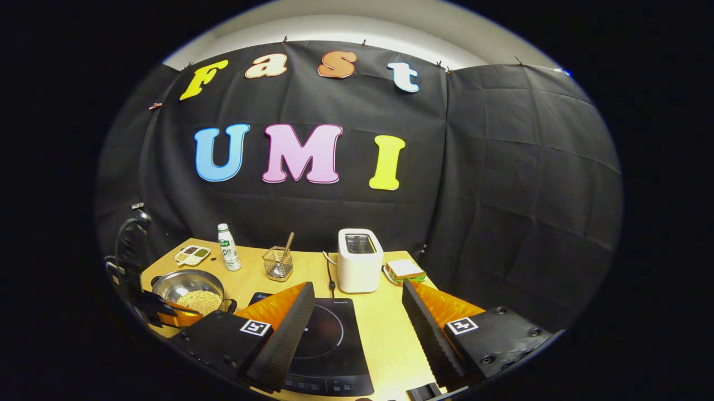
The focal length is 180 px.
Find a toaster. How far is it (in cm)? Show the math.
Pixel: (360, 255)
Opposite edges: (337, 260), (382, 261)
Apparent size = √((382 − 337)² + (261 − 260)²) = 45 px
Real size ≈ 12.5 cm
Distance = focal length × real size / apparent size = 180 × 12.5 / 45 = 50.0 cm
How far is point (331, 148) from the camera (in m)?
0.810
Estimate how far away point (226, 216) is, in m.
0.760
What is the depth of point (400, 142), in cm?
87.5
